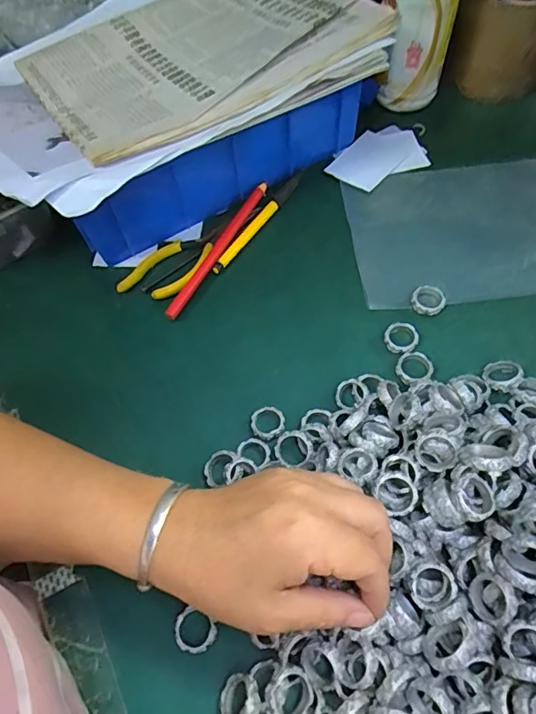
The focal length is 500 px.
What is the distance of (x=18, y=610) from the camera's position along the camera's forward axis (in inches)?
8.80

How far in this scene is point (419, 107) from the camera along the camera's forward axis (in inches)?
19.95

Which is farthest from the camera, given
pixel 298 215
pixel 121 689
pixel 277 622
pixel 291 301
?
pixel 298 215

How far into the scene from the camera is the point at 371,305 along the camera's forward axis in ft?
1.291

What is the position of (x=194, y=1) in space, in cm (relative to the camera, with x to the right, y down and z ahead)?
(-7.1, -34.2, 47.9)

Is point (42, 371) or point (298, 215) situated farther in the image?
point (298, 215)

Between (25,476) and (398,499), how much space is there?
0.668 ft

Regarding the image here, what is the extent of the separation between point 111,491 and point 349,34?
1.278 ft

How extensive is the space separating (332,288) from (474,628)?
0.829ft

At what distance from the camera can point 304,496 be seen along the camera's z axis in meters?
0.239

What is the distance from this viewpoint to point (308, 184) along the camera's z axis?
0.462 meters

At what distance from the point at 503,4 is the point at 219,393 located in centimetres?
41.7

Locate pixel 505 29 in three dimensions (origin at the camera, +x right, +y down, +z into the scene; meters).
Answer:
(0.214, -0.295, 0.447)

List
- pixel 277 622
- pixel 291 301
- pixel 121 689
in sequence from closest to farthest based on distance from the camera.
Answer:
1. pixel 277 622
2. pixel 121 689
3. pixel 291 301

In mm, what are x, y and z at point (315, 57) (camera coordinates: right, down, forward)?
(38, -237, 393)

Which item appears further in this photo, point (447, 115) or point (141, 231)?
point (447, 115)

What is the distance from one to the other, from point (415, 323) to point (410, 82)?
257 millimetres

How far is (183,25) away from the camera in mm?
452

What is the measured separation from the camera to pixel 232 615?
0.226m

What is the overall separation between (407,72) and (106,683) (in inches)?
21.33

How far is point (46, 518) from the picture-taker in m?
0.243

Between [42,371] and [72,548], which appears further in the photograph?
[42,371]

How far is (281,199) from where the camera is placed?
0.456 m
